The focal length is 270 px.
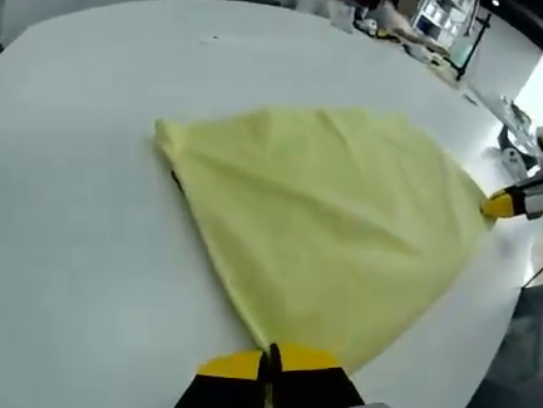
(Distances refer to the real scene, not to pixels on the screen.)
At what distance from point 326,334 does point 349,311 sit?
0.02 metres

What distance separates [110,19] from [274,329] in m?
0.72

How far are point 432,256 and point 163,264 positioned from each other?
205 mm

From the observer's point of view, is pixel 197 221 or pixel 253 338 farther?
pixel 197 221

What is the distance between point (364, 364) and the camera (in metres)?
0.13

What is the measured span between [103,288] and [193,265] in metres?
0.05

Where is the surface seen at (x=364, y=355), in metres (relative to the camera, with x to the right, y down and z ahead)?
(0.055, 0.086, 0.129)

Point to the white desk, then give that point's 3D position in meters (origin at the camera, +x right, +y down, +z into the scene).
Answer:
(35, 240), at (-0.148, 0.019, 0.117)

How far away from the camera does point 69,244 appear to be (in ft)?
0.41

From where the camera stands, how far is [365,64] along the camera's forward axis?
1.799ft

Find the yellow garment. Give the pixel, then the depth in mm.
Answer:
(324, 227), 177 mm

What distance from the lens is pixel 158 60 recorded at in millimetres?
298

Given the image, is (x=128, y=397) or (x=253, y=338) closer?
(x=128, y=397)

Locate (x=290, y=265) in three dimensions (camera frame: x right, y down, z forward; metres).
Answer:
(0.011, 0.036, 0.152)

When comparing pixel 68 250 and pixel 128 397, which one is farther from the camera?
pixel 68 250

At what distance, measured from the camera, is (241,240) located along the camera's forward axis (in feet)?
0.51

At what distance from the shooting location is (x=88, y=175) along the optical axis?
158mm

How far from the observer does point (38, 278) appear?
0.343ft

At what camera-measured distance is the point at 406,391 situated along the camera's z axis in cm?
11.9
